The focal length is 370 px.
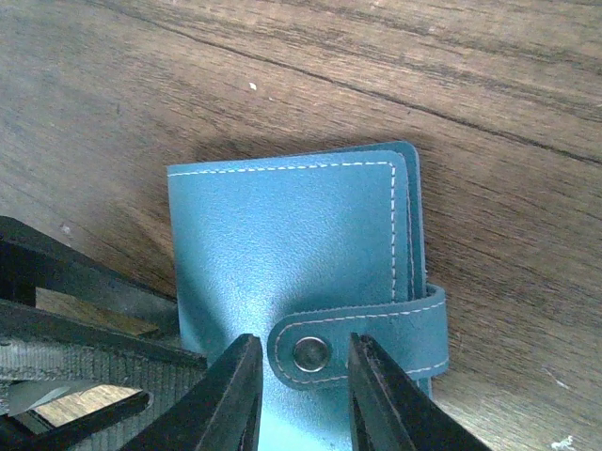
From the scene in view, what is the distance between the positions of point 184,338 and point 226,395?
0.197 ft

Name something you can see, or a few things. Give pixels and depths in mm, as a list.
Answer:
- strap [385,325]: 95 mm

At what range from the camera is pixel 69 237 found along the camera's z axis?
0.156 metres

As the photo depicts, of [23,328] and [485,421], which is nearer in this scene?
[23,328]

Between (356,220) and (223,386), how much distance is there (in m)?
0.052

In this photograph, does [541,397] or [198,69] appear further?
[198,69]

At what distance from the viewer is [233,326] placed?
4.27 inches

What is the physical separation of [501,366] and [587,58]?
85 mm

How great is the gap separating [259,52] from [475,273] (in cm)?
9.7

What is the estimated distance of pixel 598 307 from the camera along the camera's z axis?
0.095 metres

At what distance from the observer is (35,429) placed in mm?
184

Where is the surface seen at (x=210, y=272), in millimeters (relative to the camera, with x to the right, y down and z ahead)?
(-27, 14, 110)

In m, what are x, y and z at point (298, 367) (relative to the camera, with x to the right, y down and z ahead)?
(0.000, 0.038, 0.097)

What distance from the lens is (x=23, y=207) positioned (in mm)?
164

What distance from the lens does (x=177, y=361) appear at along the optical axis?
0.096 metres

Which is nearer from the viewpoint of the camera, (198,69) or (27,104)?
(198,69)

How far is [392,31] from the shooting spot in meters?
0.106

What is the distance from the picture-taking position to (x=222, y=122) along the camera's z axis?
0.127 meters
